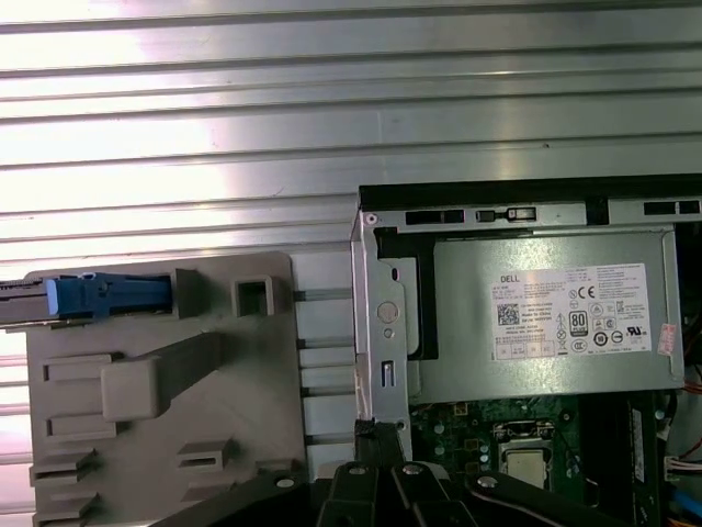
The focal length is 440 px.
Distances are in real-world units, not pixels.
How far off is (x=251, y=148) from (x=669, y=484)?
1.389 ft

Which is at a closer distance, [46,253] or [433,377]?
[433,377]

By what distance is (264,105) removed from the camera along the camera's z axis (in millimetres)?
367

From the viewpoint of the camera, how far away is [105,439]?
34.9 cm

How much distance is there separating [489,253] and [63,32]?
39.9 centimetres

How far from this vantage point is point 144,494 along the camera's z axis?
348 mm

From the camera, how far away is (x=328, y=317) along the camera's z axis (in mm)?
363

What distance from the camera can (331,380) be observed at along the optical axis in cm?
36.1

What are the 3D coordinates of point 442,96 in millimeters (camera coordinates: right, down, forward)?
(78, -148, 370)

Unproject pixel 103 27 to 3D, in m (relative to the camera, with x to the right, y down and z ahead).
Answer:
(-0.211, -0.205, 0.365)

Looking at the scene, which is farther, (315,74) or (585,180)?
(315,74)

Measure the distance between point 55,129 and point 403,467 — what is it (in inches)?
15.76

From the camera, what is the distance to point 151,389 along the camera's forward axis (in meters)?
0.215

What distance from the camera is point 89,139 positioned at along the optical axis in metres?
0.362

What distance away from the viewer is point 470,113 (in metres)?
0.370

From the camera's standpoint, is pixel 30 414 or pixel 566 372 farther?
pixel 30 414

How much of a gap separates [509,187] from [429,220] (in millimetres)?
40

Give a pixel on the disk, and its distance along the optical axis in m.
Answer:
(104,298), 0.233 m
